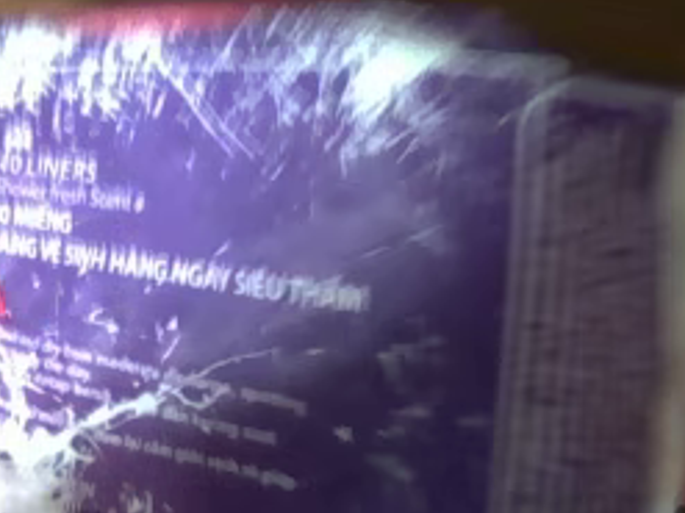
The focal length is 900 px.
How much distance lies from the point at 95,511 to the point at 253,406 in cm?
2.2

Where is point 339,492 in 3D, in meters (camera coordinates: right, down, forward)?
(0.000, 0.020, 0.078)

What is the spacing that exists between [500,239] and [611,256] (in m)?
0.014

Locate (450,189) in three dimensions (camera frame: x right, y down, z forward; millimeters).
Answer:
(8, -5, 72)

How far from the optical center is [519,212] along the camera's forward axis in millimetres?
73

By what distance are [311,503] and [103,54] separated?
0.050m

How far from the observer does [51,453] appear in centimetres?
9.1

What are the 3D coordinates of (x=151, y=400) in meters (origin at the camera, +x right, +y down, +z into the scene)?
(-0.018, 0.014, 0.085)

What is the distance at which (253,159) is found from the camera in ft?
0.263

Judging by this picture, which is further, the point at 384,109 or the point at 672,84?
the point at 672,84

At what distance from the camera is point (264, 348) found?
0.080 metres

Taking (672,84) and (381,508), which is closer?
(381,508)

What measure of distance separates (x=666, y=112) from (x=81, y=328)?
0.061 m

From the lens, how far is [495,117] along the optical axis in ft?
0.234

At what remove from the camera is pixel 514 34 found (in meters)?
0.125

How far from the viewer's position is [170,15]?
0.302 feet

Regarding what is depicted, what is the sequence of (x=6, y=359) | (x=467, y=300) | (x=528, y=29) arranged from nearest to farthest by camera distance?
(x=467, y=300), (x=6, y=359), (x=528, y=29)

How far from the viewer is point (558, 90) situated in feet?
0.244

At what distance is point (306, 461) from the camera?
7.9 cm

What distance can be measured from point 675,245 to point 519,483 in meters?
0.029

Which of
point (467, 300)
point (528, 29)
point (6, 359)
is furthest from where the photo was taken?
point (528, 29)

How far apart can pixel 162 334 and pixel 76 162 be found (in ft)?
0.070

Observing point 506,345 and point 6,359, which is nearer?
point 506,345
